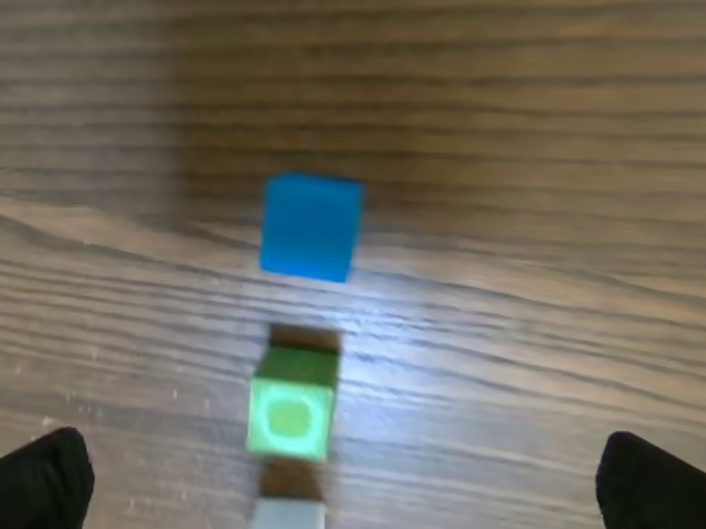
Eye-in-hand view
**Question:** Robot gripper fingers open to 0.04 m: is the blue cube at (x=311, y=225) too wide to fit between them?
1) Yes
2) No
**Answer:** 2)

**Question:** The green cube at (x=293, y=414) is the goal: which vertical direction on screen gets the blue cube at (x=311, y=225) there?
1) up
2) down
**Answer:** 2)

